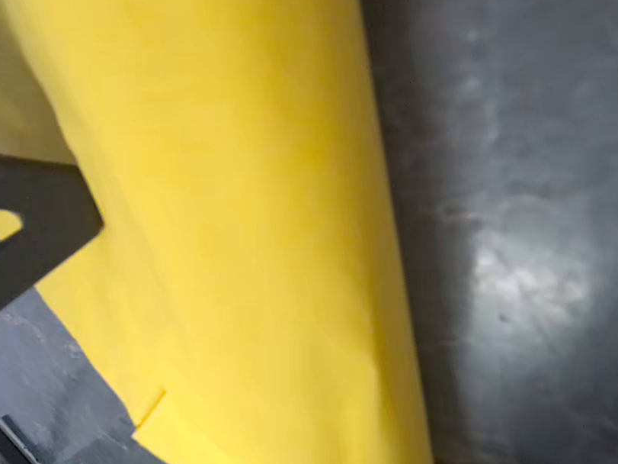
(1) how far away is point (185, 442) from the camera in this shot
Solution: Its depth is about 134 millimeters.
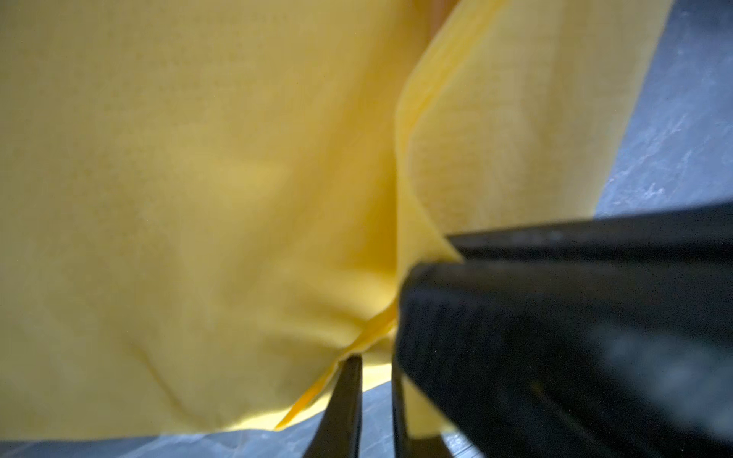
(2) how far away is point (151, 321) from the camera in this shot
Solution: Its depth is about 60 millimeters.
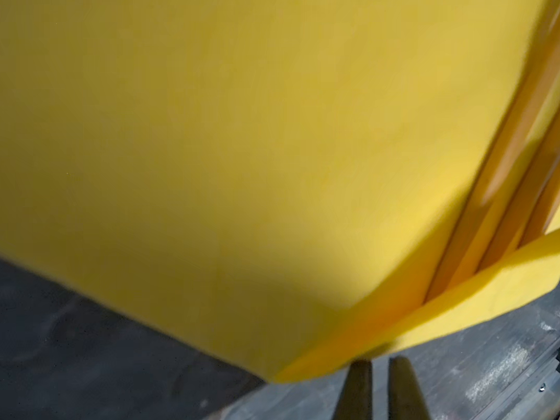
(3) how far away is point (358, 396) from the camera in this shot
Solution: Its depth is about 78 millimeters.
